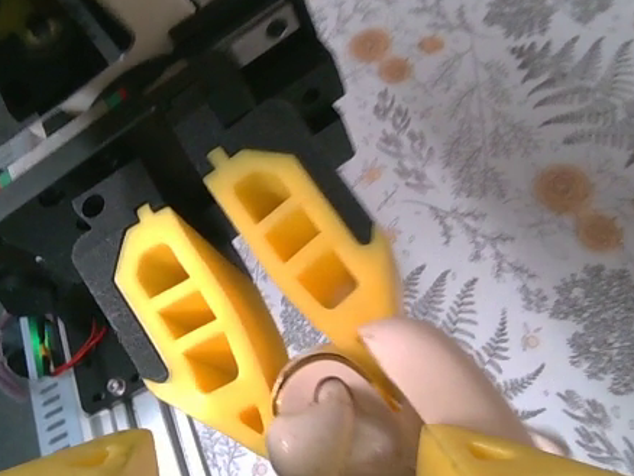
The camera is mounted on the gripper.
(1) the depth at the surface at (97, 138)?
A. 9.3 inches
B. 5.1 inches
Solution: B.
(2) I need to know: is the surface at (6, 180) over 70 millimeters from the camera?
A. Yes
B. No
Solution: A.
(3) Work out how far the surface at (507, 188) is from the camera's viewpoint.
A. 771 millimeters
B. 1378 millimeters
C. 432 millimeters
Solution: C.
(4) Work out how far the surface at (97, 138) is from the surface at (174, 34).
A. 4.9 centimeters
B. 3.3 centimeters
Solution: B.
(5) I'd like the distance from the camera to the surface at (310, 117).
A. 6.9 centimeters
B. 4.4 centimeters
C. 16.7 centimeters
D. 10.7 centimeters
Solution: C.
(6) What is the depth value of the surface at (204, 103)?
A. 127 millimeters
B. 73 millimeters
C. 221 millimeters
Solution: A.
